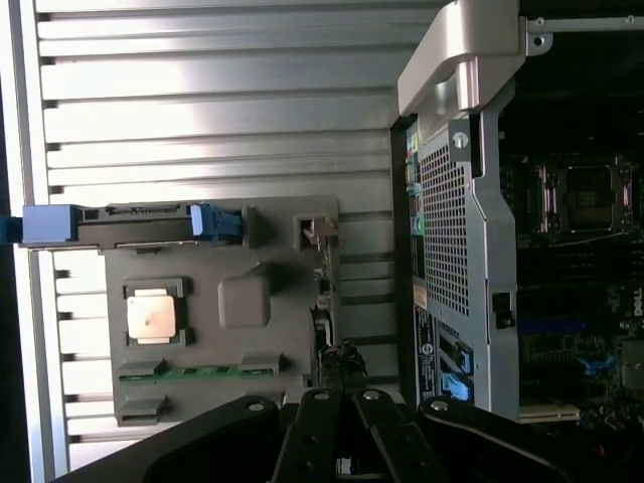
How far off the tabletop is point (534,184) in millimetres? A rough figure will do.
18 mm.
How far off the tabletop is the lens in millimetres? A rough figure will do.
377 mm.
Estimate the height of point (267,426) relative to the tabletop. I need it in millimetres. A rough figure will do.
281 mm.
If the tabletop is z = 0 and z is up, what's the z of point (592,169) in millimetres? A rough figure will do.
19 mm.
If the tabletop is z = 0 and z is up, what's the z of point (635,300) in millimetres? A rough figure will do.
16 mm.
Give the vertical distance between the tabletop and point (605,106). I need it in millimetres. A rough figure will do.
18 mm.
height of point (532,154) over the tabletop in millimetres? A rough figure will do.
18 mm.
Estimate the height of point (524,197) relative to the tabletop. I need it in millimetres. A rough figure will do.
19 mm.
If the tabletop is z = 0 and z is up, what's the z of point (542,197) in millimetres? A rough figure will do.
19 mm.
